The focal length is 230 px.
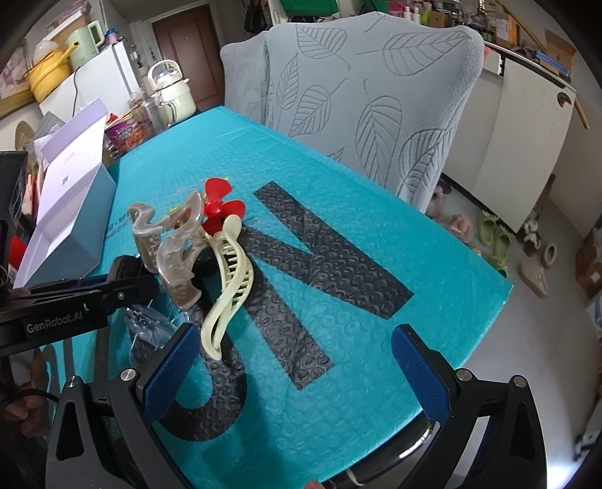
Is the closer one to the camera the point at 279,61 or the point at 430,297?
the point at 430,297

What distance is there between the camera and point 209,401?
116mm

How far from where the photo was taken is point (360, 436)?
8.8 centimetres

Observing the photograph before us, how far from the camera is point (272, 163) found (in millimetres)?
246

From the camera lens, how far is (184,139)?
0.351 metres

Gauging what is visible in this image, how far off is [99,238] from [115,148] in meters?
0.407

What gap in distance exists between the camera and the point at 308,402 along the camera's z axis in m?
0.107

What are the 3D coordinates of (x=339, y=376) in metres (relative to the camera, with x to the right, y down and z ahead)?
(0.024, 0.064, 0.111)

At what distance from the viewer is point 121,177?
33.6 centimetres

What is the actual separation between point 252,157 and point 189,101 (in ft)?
1.396

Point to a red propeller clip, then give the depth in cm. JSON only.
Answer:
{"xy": [218, 210], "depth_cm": 18.3}

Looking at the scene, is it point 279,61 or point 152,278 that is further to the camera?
point 279,61

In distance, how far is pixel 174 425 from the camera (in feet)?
0.346

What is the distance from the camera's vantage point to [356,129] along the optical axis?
31.3 centimetres

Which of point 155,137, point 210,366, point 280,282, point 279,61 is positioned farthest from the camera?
point 155,137

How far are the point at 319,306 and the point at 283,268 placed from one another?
0.040m

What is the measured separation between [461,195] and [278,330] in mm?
1546

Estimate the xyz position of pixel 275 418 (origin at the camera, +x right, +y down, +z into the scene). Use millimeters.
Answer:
(-11, 88, 104)
